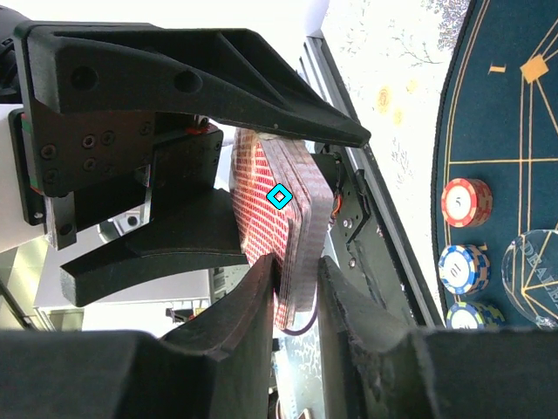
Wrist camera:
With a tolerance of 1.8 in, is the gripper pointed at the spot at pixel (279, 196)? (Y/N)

Y.

